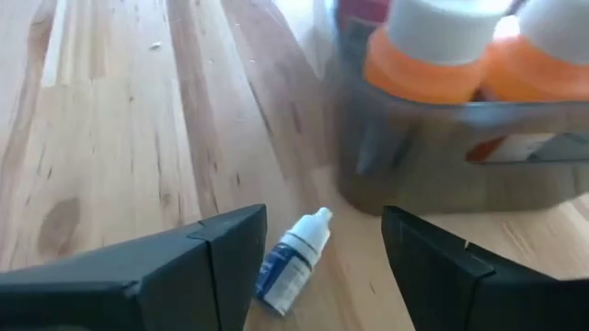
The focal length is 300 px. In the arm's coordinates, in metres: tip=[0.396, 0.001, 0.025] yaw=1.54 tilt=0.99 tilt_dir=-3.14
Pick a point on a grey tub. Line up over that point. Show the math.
Grey tub: at (442, 155)
Going straight down, the gripper lands at: (326, 242)
Offset right in the image ≈ 0.039 m
Offset up in the image ≈ 0.013 m
Image right, in the arm's axes = (cos(yaw), sin(yaw)) = (cos(1.54), sin(1.54)) = (0.031, 1.000)
Image up, in the arm's axes = (-sin(yaw), cos(yaw)) = (-1.000, 0.031)
Move = offset right * image right + offset up * image up = 0.039 * (0.031, 1.000) + 0.013 * (-1.000, 0.031) = (-0.012, 0.039) m
New position = tip + move = (0.396, 0.001) + (-0.012, 0.039) = (0.384, 0.040) m
Length of the move = sqrt((-0.012)^2 + 0.039^2) = 0.041 m
Lined up before the move (within 0.02 m)? 0.041 >= 0.02, so no
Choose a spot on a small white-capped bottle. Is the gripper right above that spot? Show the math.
Small white-capped bottle: at (292, 259)
Going straight down, the gripper lands at: (326, 242)
Offset right in the image ≈ -0.015 m
Offset up in the image ≈ -0.008 m
Image right, in the arm's axes = (cos(yaw), sin(yaw)) = (cos(1.54), sin(1.54)) = (0.031, 1.000)
Image up, in the arm's axes = (-sin(yaw), cos(yaw)) = (-1.000, 0.031)
Move = offset right * image right + offset up * image up = -0.015 * (0.031, 1.000) + (-0.008) * (-1.000, 0.031) = (0.008, -0.015) m
New position = tip + move = (0.396, 0.001) + (0.008, -0.015) = (0.404, -0.014) m
Length of the move = sqrt(0.008^2 + (-0.015)^2) = 0.017 m
Lined up (within 0.02 m)? 0.017 < 0.02, so yes
